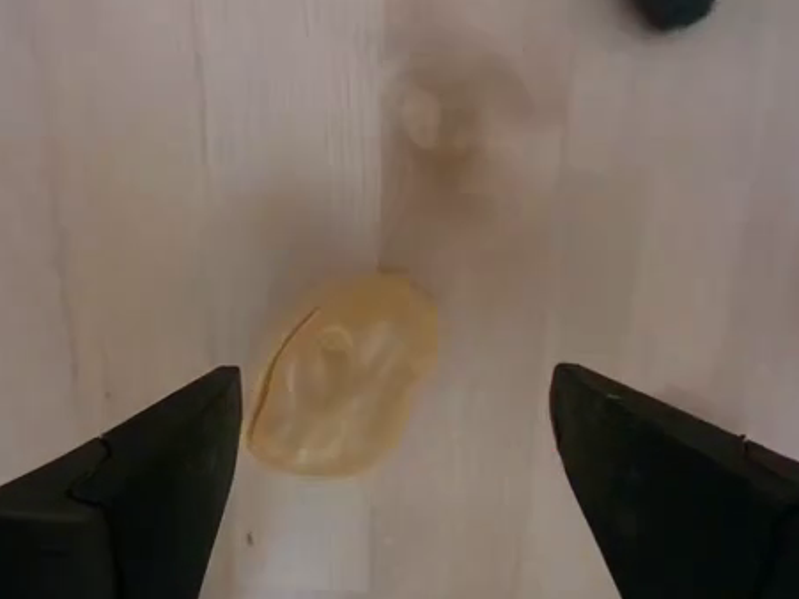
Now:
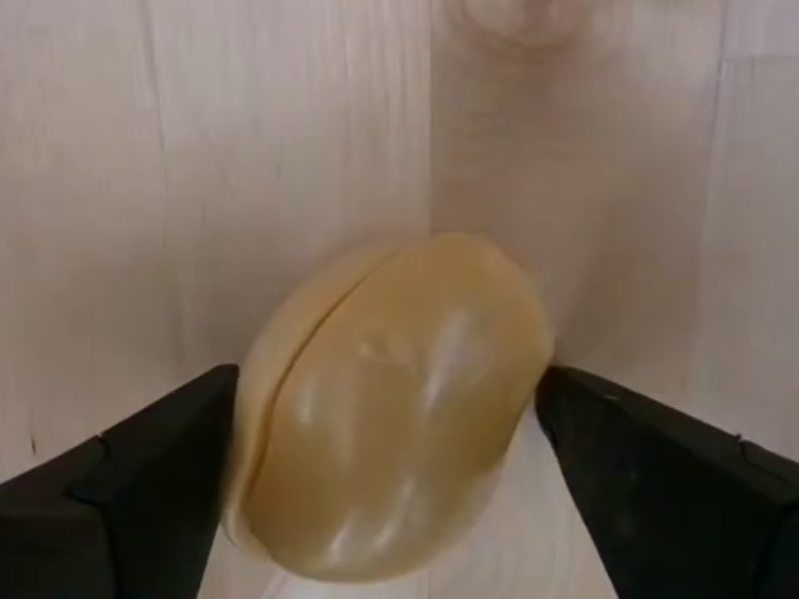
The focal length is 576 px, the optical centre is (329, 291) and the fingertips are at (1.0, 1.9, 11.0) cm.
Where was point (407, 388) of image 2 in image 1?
[350, 361]
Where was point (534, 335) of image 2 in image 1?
[434, 334]
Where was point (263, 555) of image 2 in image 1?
[256, 461]
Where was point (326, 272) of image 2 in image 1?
[308, 293]
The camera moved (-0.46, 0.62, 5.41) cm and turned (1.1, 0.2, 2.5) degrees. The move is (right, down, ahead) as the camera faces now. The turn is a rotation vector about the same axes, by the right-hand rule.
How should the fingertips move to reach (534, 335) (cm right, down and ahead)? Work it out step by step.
Same point in image 1: (434, 334)
Lens distortion: small
Without the rotation = (434, 334) rotated by (-1.1, -0.2, -2.5) degrees = (434, 341)
Disparity in x = 434 - 534 = -100 px
Pixels from centre = 434 - 329 = 105 px
Depth = (focal length * move right - pixels from centre * move ahead) / disparity = (576 * (-0.46) - 105 * 5.41) / (-100) = (-264.96 - 568.05) / (-100) = -833.01 / (-100) = 8.3 cm
Right of the camera = (x - centre x) * depth / focal length = (534 - 329) * 8.3 / 576 = 3.0 cm
Down from the camera = (y - centre y) * depth / focal length = (335 - 291) * 8.3 / 576 = 0.6 cm
From the fingertips = (right, down, depth) - fingertips = (3.0, 0.6, 8.3) - (1.0, 1.9, 11.0) = (2.0, -1.3, -2.7) cm
Between the fingers? no
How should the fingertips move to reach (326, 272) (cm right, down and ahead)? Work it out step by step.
Same point in image 1: (308, 293)
Lens distortion: small
Without the rotation = (308, 293) rotated by (-1.1, -0.2, -2.5) degrees = (306, 305)
Disparity in y = 305 - 272 = 33 px
Pixels from centre = 305 - 291 = 14 px
Depth = (focal length * move down - pixels from centre * move ahead) / disparity = (576 * 0.62 - 14 * 5.41) / 33 = (357.12 - 75.74) / 33 = 281.38 / 33 = 8.5 cm
Right of the camera = (x - centre x) * depth / focal length = (326 - 329) * 8.5 / 576 = 0.0 cm
Down from the camera = (y - centre y) * depth / focal length = (272 - 291) * 8.5 / 576 = -0.3 cm
From the fingertips = (right, down, depth) - fingertips = (0.0, -0.3, 8.5) - (1.0, 1.9, 11.0) = (-1.0, -2.2, -2.5) cm
Between the fingers? no
